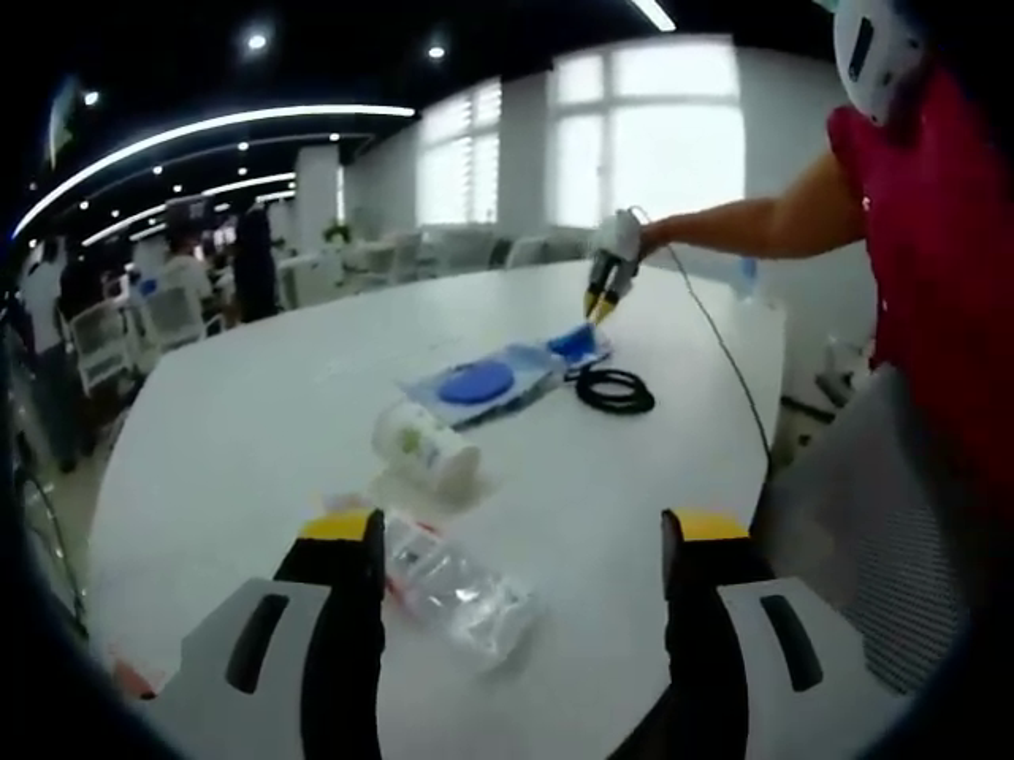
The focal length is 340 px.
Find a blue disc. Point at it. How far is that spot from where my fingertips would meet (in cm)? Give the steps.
Where the fingertips would meet: at (514, 500), depth ≈ 12.4 cm
Blue disc: at (472, 383), depth ≈ 45.0 cm
Forward = object depth - fingertip depth = 45.0 - 12.4 = 32.6 cm
Right of the fingertips ≈ -6.2 cm
Down from the fingertips ≈ -3.3 cm
Distance = √(forward² + right² + down²) = √(32.6² + (-6.2)² + (-3.3)²) = 33.3 cm
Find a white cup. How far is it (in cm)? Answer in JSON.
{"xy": [414, 442], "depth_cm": 27.0}
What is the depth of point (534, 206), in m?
2.866
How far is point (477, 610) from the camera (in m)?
0.159
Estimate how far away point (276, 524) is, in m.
0.220
